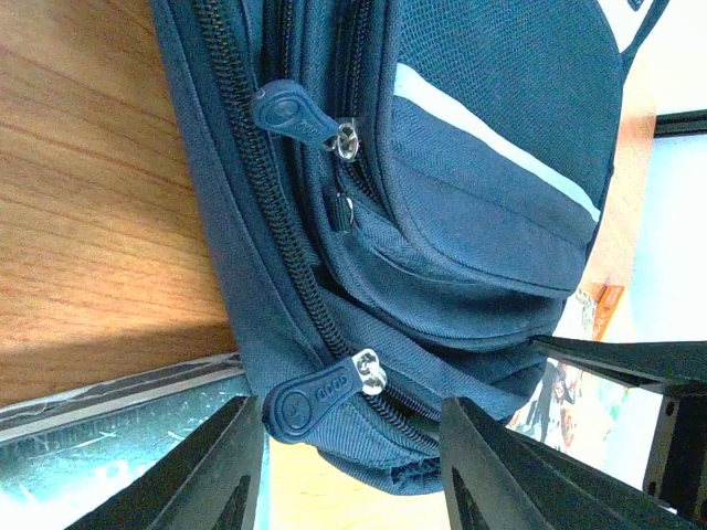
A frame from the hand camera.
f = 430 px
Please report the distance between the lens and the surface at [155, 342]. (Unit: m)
Around 0.141 m
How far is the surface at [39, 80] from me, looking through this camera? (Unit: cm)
Around 11.3 cm
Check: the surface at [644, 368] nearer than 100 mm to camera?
No
